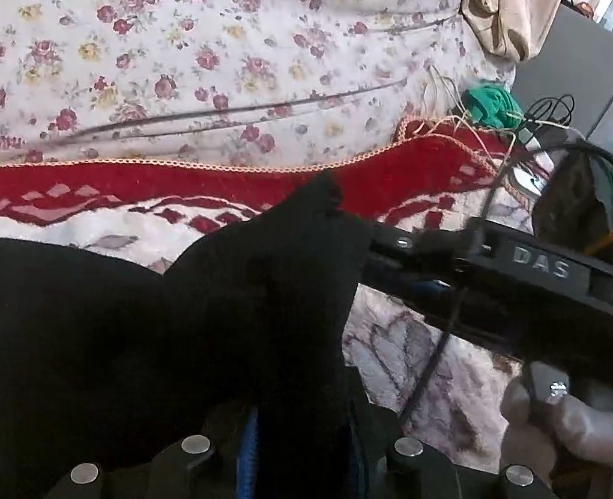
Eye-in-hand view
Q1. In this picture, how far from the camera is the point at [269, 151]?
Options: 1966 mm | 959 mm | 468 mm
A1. 468 mm

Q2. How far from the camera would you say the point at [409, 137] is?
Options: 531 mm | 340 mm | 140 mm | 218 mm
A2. 531 mm

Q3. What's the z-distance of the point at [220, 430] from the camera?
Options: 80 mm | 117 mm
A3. 80 mm

